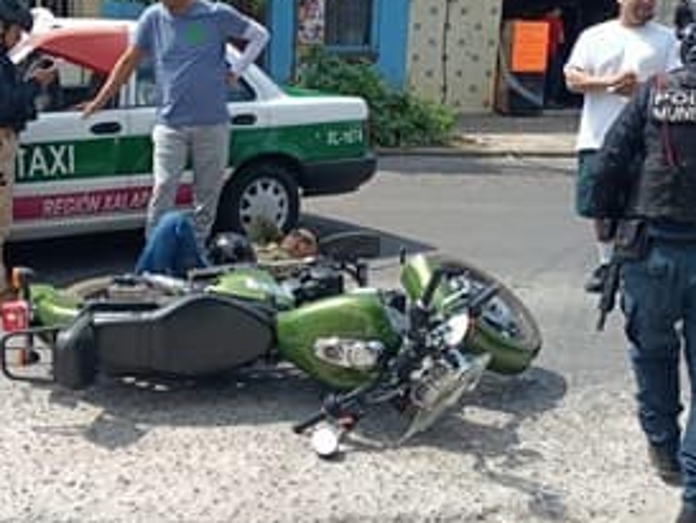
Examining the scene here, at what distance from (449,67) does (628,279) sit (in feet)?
47.5

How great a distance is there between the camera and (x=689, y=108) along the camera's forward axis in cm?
395

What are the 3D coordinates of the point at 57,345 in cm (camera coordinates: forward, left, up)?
(459, 114, -33)

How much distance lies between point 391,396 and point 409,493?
0.60 metres

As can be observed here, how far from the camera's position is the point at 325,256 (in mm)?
5835

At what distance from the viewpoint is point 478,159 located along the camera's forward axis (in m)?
14.3

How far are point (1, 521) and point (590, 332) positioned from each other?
3.69 meters

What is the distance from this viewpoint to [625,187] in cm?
418

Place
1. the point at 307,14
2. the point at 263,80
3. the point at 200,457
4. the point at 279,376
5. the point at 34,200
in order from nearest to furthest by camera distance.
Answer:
the point at 200,457 → the point at 279,376 → the point at 34,200 → the point at 263,80 → the point at 307,14

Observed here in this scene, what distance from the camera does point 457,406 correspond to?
5165 mm

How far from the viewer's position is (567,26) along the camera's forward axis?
1949 cm

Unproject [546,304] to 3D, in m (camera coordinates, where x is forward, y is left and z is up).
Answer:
(7.14, -1.14, -0.26)

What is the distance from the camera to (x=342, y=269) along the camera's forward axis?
5.62m

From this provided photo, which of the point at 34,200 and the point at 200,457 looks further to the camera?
the point at 34,200

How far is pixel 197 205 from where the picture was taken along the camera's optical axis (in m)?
6.63

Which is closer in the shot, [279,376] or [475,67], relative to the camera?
[279,376]

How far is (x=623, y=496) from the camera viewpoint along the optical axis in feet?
14.5

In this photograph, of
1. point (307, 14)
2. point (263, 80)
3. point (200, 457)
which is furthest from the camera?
point (307, 14)

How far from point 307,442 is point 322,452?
139 millimetres

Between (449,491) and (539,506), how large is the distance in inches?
12.3

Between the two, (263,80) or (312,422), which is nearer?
(312,422)

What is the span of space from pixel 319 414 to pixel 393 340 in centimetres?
42

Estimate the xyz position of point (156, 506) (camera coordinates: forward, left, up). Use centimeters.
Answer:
(405, 66, -84)
